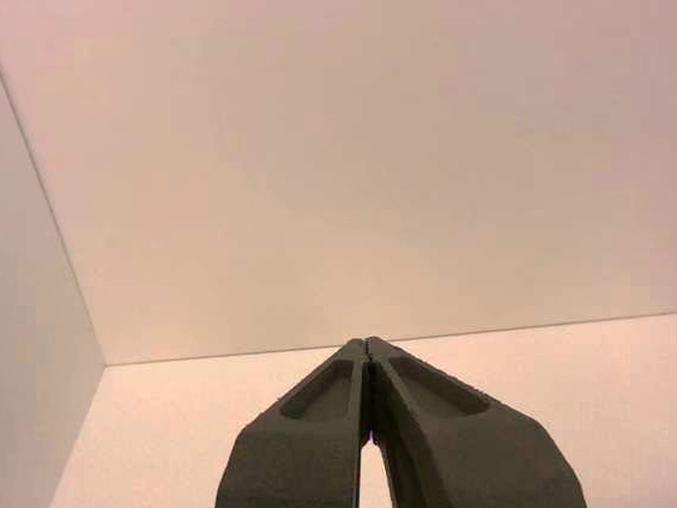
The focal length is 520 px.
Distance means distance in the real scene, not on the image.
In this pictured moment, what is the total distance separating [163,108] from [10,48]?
144 mm

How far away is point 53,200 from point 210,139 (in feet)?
0.61

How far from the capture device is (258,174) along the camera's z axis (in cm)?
54.1

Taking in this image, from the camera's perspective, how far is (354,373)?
0.361ft

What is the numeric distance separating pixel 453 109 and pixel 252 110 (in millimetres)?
197

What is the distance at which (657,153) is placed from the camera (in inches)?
22.04

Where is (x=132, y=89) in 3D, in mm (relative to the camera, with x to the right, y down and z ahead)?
(-196, -157, 495)

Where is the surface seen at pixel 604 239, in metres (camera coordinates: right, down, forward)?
(0.312, -0.017, 0.612)

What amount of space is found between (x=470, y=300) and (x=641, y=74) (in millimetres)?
299

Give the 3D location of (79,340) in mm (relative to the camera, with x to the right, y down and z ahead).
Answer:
(-297, 100, 588)

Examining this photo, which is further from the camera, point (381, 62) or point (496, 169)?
point (496, 169)

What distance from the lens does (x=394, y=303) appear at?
63.8cm

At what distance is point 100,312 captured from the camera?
61.5 cm

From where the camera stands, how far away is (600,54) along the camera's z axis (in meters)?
0.50

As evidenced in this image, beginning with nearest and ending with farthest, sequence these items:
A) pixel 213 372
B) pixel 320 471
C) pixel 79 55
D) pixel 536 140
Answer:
pixel 320 471
pixel 79 55
pixel 536 140
pixel 213 372

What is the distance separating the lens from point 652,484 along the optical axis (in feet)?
1.56

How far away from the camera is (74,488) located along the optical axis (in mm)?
503

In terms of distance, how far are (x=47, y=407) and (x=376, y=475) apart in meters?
0.34

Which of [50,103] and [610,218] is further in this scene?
[610,218]

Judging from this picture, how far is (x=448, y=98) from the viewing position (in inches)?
20.13

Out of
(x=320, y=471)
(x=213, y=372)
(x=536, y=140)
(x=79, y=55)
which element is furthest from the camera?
(x=213, y=372)

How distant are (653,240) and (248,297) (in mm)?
486
